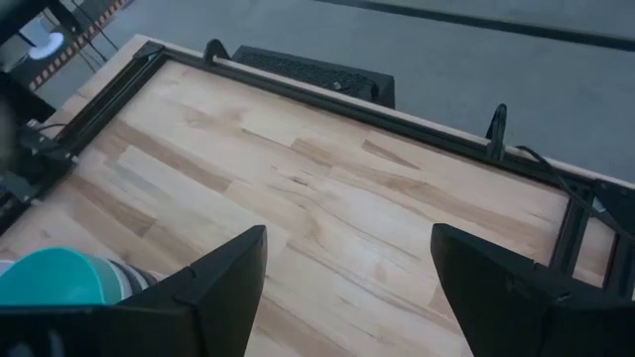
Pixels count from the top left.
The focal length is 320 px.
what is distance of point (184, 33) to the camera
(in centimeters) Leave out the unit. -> 242.6
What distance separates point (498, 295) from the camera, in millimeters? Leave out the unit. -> 73
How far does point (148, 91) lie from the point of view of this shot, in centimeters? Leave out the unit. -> 74.1
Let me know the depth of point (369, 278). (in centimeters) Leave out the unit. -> 44.0
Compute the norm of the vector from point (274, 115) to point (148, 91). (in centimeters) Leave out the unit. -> 34.2
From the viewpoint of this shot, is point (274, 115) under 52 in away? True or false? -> true
